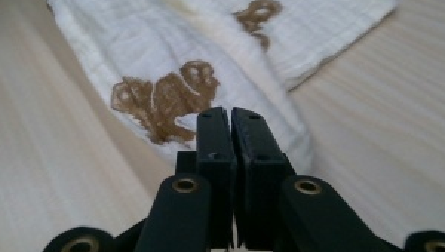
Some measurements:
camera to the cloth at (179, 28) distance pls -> 17.5 cm.
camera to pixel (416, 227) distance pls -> 14.9 cm.
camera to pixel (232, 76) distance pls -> 16.3 cm.
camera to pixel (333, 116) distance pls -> 18.2 cm.
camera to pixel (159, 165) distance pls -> 17.2 cm.
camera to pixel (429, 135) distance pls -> 17.3 cm.
